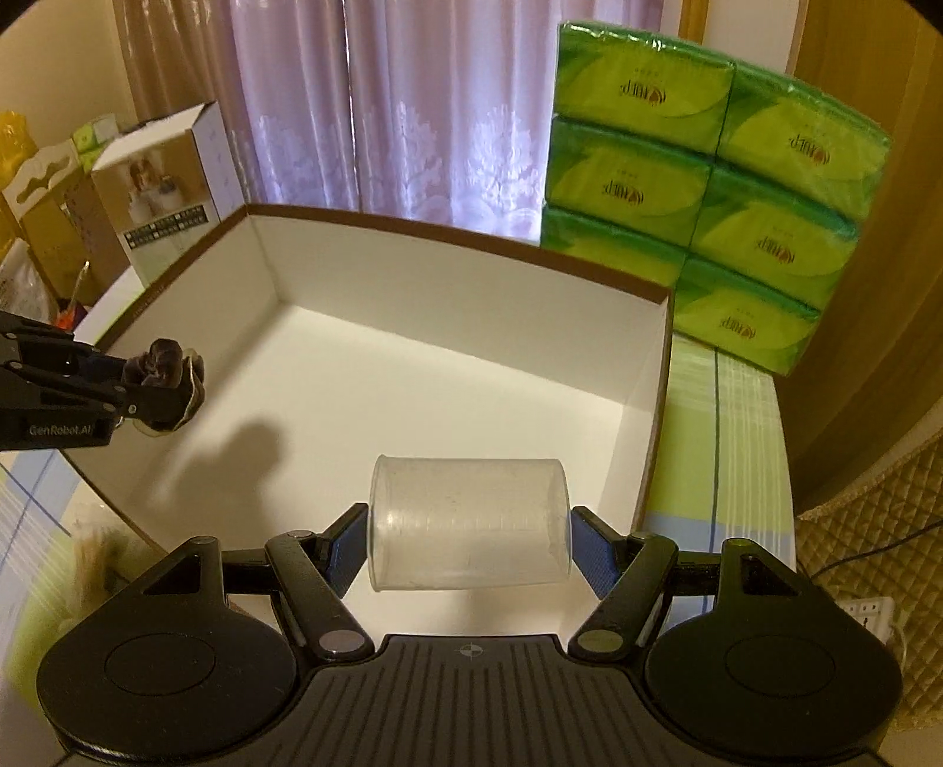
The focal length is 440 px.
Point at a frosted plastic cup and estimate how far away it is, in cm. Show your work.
Location: (449, 523)
Edges: (369, 523), (569, 523)
Size in pixels = 569 - 369 = 200 px
Actual size: about 6.0 cm
Distance from the camera = focal length * actual size / size in pixels = 440 * 6.0 / 200 = 13.2 cm
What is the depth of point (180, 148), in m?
0.311
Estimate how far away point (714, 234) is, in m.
0.287
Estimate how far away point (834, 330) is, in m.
0.408
